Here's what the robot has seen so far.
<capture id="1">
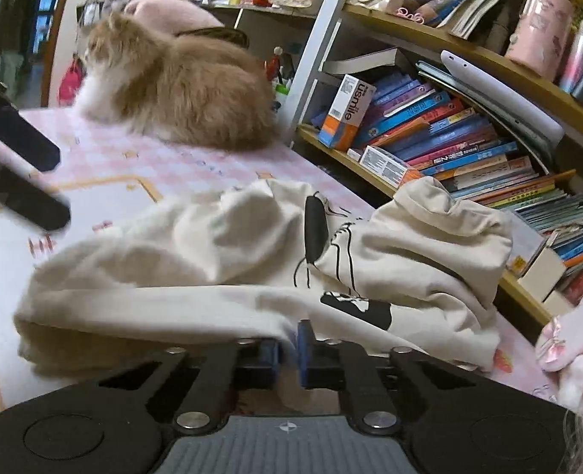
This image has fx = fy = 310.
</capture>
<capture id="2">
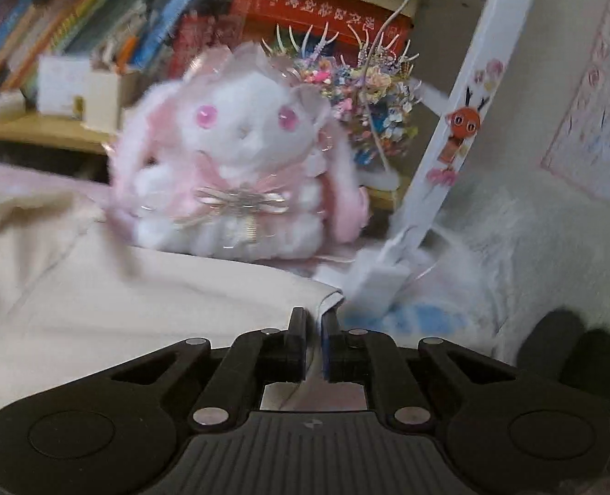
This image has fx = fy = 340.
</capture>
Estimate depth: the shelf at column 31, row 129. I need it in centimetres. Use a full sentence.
The shelf at column 31, row 129 has a depth from the camera of 30.2cm.
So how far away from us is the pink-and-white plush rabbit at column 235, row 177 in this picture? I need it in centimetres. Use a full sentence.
In camera coordinates, the pink-and-white plush rabbit at column 235, row 177 has a depth of 25.1cm.
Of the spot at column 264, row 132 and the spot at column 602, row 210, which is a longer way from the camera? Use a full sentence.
Measured from the camera, the farther of the spot at column 264, row 132 and the spot at column 602, row 210 is the spot at column 602, row 210.
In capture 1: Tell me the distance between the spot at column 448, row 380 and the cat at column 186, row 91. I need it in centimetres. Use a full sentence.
The spot at column 448, row 380 and the cat at column 186, row 91 are 52.5cm apart.
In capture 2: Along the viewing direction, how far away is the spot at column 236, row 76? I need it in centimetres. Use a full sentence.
The spot at column 236, row 76 appears at a camera distance of 23.3cm.
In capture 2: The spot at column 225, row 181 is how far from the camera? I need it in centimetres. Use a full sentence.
The spot at column 225, row 181 sits 25.0cm from the camera.
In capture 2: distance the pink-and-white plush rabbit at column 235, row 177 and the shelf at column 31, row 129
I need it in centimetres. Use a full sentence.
Measured in 3D, the distance from the pink-and-white plush rabbit at column 235, row 177 to the shelf at column 31, row 129 is 30.0cm.
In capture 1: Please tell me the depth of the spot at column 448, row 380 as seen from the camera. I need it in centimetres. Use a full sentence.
The estimated depth of the spot at column 448, row 380 from the camera is 7.1cm.
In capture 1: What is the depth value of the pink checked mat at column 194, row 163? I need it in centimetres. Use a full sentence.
The picture puts the pink checked mat at column 194, row 163 at a depth of 42.6cm.
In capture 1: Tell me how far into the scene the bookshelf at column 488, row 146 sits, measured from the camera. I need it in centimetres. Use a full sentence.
Relative to the camera, the bookshelf at column 488, row 146 sits at a depth of 44.5cm.
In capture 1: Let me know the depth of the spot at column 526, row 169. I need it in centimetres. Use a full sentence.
The depth of the spot at column 526, row 169 is 42.0cm.
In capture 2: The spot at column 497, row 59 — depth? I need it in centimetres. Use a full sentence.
Along the camera's viewing axis, the spot at column 497, row 59 is 26.5cm out.
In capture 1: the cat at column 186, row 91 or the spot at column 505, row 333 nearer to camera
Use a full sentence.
Comparing how far the cat at column 186, row 91 and the spot at column 505, row 333 are from the camera, the nearer is the spot at column 505, row 333.
